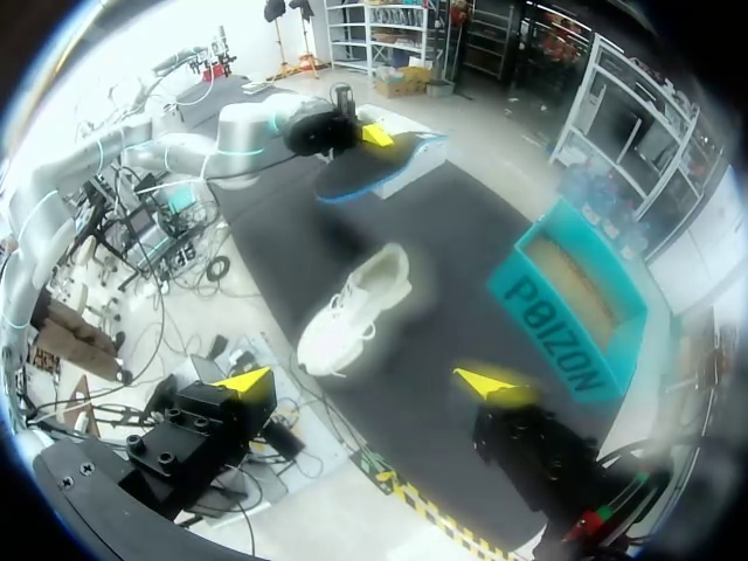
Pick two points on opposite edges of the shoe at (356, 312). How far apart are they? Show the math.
Physical size ~ 27.8 cm
Opposite edges: (306, 371), (406, 255)
Size in the image = sqrt((406 - 306)**2 + (371 - 255)**2) = 153 px
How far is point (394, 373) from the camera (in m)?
0.450
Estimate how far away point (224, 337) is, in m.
1.256
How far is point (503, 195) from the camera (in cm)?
179.5
